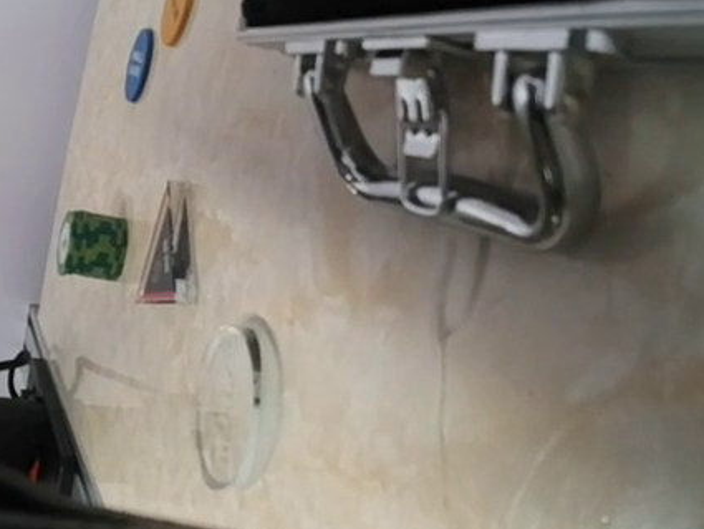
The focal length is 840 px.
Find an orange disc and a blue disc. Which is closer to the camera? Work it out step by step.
Orange disc: at (178, 10), depth ~ 46.4 cm
Blue disc: at (141, 57), depth ~ 52.2 cm
Comparison: 46.4 < 52.2
Closer to the camera: orange disc
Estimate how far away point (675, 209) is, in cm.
14.6
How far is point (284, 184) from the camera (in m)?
0.305
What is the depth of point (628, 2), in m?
0.118
